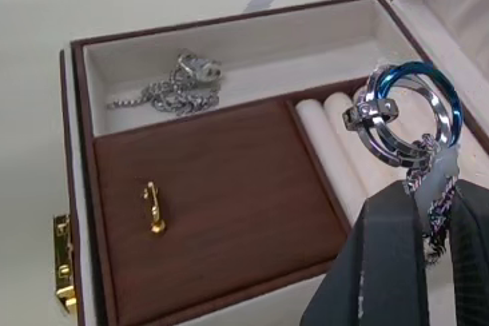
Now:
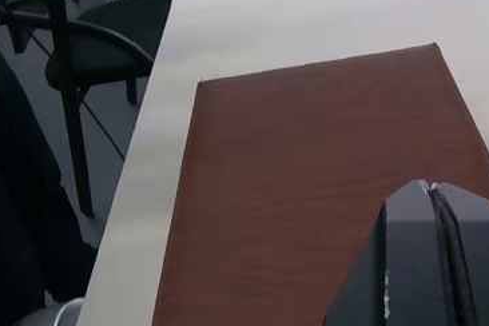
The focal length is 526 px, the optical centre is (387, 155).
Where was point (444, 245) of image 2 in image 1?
on the gripper
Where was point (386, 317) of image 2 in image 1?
on the gripper
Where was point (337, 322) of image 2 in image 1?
on the gripper
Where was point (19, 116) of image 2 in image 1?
out of view
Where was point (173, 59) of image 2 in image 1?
out of view
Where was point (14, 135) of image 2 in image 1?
out of view
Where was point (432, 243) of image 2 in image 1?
on the gripper
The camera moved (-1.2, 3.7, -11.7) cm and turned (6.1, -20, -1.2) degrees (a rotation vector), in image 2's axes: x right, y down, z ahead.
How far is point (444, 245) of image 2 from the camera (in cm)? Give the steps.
Match in image 1: it moves with the camera, so can't triangulate
Depth by eye ≈ 7.2 cm
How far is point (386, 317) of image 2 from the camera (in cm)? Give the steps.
Match in image 1: it moves with the camera, so can't triangulate
Depth by eye ≈ 6.1 cm
